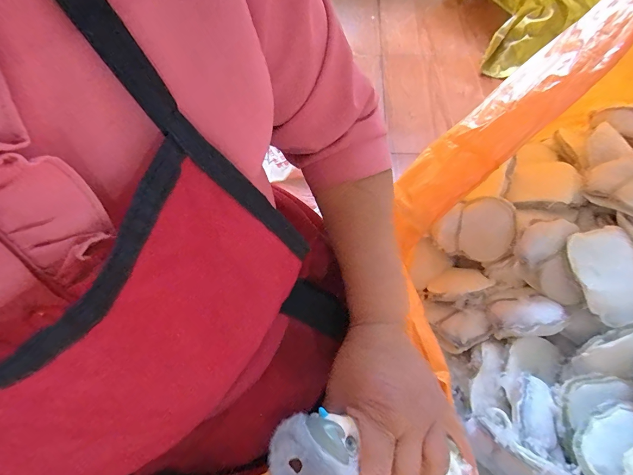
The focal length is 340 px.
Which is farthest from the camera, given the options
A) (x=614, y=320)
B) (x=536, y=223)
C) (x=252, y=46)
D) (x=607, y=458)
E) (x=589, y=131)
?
(x=589, y=131)

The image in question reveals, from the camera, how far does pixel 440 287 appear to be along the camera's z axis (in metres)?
0.72

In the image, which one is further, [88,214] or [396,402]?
[396,402]

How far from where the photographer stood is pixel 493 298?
691 mm

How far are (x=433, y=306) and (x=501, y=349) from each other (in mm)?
150

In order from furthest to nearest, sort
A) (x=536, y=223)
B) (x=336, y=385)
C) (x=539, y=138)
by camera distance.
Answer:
(x=539, y=138)
(x=536, y=223)
(x=336, y=385)

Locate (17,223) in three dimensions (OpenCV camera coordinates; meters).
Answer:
(-0.108, -0.005, 0.122)

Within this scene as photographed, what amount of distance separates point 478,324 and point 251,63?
0.67 metres

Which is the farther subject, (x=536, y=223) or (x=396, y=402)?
(x=536, y=223)

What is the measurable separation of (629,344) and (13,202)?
749mm

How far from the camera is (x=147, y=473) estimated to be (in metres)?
0.26

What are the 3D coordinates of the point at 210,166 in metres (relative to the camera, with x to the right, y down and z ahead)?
(-0.052, -0.035, 0.167)

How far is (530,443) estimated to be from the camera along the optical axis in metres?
0.51

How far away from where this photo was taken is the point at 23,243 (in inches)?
4.95

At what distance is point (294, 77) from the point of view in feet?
0.79

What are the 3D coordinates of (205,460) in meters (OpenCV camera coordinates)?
(-0.094, 0.189, 0.286)

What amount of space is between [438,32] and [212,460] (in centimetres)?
179.0

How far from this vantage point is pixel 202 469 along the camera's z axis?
0.29 metres

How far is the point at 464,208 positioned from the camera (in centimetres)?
75.4

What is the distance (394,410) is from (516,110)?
0.53 m

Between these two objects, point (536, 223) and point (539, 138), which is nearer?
point (536, 223)

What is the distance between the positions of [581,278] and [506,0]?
1269mm

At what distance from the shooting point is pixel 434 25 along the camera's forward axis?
5.114 ft
